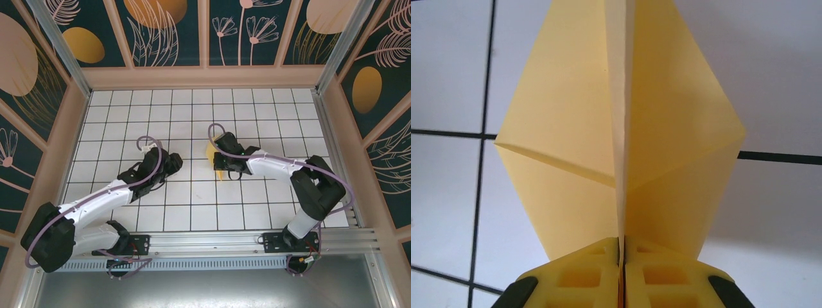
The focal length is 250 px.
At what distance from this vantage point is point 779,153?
0.389 feet

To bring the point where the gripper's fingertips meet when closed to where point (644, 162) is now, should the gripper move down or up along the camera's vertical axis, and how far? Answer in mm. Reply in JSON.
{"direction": "up", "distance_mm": 32}

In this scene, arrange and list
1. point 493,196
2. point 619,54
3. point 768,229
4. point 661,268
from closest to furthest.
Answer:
point 661,268 < point 619,54 < point 768,229 < point 493,196

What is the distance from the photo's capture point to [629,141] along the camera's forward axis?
0.094 metres

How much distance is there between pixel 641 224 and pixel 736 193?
5.8 cm

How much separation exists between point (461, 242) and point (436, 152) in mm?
67

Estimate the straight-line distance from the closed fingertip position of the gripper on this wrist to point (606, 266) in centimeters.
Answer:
2.5

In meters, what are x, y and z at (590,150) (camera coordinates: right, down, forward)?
(-0.010, -0.002, 0.101)

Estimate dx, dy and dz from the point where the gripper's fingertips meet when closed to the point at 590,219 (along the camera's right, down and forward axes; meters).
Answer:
(-0.013, -0.009, 0.011)

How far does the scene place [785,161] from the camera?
4.64 inches

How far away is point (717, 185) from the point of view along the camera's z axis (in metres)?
0.104

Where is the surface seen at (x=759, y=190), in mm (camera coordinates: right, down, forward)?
(69, 16, 121)

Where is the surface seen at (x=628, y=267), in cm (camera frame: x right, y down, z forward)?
(0.3, 3.0, 6.8)

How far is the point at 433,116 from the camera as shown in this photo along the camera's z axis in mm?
182

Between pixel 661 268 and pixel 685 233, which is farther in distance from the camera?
pixel 685 233

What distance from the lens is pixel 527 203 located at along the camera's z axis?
0.118 metres

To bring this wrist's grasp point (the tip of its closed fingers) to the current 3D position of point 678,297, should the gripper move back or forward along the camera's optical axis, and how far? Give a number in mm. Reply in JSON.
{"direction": "back", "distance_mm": 35}

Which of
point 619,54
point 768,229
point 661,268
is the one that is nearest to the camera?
point 661,268

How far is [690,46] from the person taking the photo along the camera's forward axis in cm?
10.4

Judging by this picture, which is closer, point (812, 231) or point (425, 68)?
point (812, 231)

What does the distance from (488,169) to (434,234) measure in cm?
6.7

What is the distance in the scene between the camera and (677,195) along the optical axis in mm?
97

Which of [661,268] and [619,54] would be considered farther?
[619,54]

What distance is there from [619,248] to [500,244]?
4.61 inches

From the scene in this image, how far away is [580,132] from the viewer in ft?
0.337

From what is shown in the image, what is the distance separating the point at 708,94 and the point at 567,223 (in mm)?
80

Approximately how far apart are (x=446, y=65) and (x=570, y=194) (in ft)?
0.494
